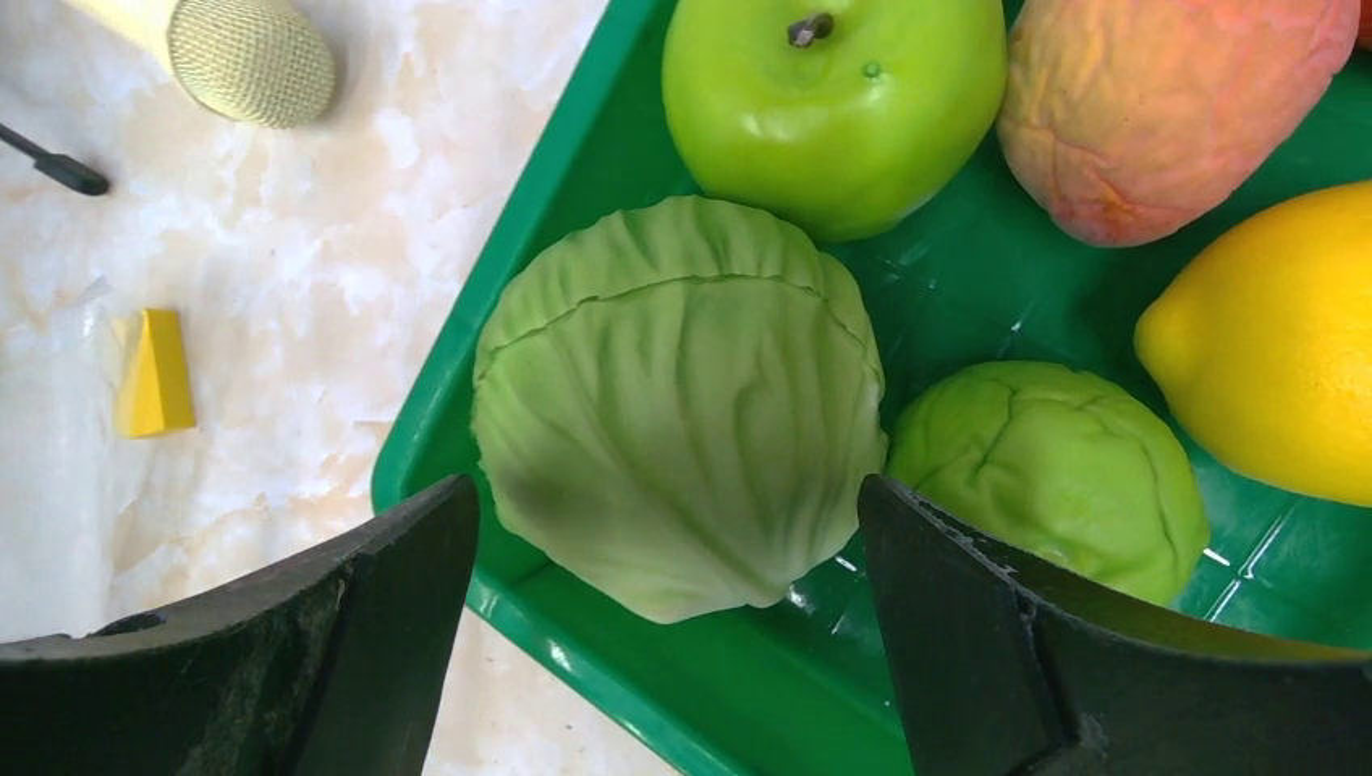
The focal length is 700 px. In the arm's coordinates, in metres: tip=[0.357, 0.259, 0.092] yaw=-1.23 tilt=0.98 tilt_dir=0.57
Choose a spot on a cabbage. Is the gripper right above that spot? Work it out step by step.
Cabbage: at (678, 380)
Going straight down, the gripper lands at: (667, 489)
Error right in the picture ≈ 0.010 m
Error up in the picture ≈ 0.021 m
Picture right, in the arm's axes = (cos(yaw), sin(yaw)) = (cos(-1.23), sin(-1.23)) = (0.334, -0.942)
Picture up, in the arm's axes = (-sin(yaw), cos(yaw)) = (0.942, 0.334)
Move = error right · picture right + error up · picture up = 0.010 · (0.334, -0.942) + 0.021 · (0.942, 0.334) = (0.023, -0.002) m
New position = tip + move = (0.357, 0.259) + (0.023, -0.002) = (0.380, 0.257) m
Distance to move = √(0.023² + (-0.002)²) = 0.023 m
Lined up (within 0.02 m)? 0.023 ≥ 0.02, so no
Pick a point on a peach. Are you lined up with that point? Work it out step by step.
Peach: at (1164, 88)
Going straight down, the gripper lands at: (667, 489)
Error right in the picture ≈ 0.097 m
Error up in the picture ≈ 0.080 m
Picture right, in the arm's axes = (cos(yaw), sin(yaw)) = (cos(-1.23), sin(-1.23)) = (0.334, -0.942)
Picture up, in the arm's axes = (-sin(yaw), cos(yaw)) = (0.942, 0.334)
Move = error right · picture right + error up · picture up = 0.097 · (0.334, -0.942) + 0.080 · (0.942, 0.334) = (0.108, -0.065) m
New position = tip + move = (0.357, 0.259) + (0.108, -0.065) = (0.465, 0.194) m
Distance to move = √(0.108² + (-0.065)²) = 0.126 m
Lined up (within 0.02 m)? 0.126 ≥ 0.02, so no
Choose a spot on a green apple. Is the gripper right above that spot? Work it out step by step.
Green apple: at (830, 96)
Going straight down, the gripper lands at: (667, 489)
Error right in the picture ≈ 0.035 m
Error up in the picture ≈ 0.080 m
Picture right, in the arm's axes = (cos(yaw), sin(yaw)) = (cos(-1.23), sin(-1.23)) = (0.334, -0.942)
Picture up, in the arm's axes = (-sin(yaw), cos(yaw)) = (0.942, 0.334)
Move = error right · picture right + error up · picture up = 0.035 · (0.334, -0.942) + 0.080 · (0.942, 0.334) = (0.087, -0.006) m
New position = tip + move = (0.357, 0.259) + (0.087, -0.006) = (0.444, 0.253) m
Distance to move = √(0.087² + (-0.006)²) = 0.087 m
Lined up (within 0.02 m)? 0.087 ≥ 0.02, so no
